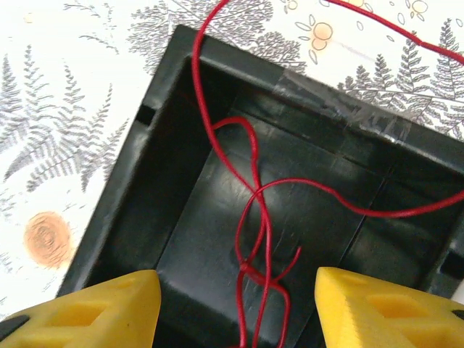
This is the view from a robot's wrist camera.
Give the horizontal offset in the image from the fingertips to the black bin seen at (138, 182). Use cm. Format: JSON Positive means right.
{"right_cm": -3.8}
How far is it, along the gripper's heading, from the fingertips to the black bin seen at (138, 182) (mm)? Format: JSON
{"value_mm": 29}
